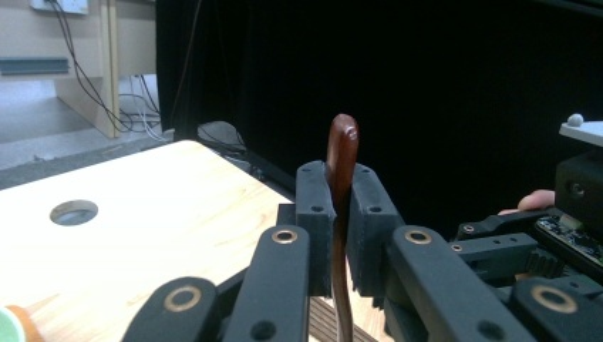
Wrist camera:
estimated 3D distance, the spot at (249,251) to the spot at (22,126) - 1.66 m
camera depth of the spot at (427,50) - 0.99 m
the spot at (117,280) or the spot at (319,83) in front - the spot at (117,280)
